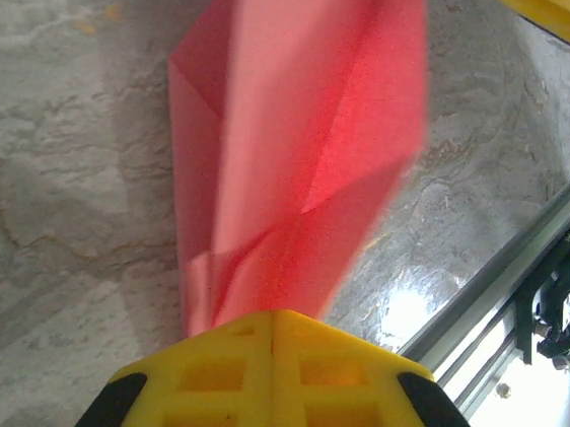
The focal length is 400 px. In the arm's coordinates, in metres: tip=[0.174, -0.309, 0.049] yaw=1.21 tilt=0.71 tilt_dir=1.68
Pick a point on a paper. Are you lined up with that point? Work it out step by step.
Paper: at (299, 142)
Where the gripper would land if lowered straight down: (207, 291)
Offset right in the image ~ 0.033 m
Offset up in the image ~ 0.042 m
Image right, in the arm's axes = (cos(yaw), sin(yaw)) = (cos(1.21), sin(1.21)) = (0.353, 0.936)
Image up, in the arm's axes = (-sin(yaw), cos(yaw)) = (-0.936, 0.353)
Move = offset right * image right + offset up * image up = 0.033 * (0.353, 0.936) + 0.042 * (-0.936, 0.353) = (-0.028, 0.046) m
New position = tip + move = (0.174, -0.309) + (-0.028, 0.046) = (0.146, -0.263) m
Distance to move = sqrt((-0.028)**2 + 0.046**2) = 0.054 m
Lined up (within 0.02 m)? 0.054 >= 0.02, so no
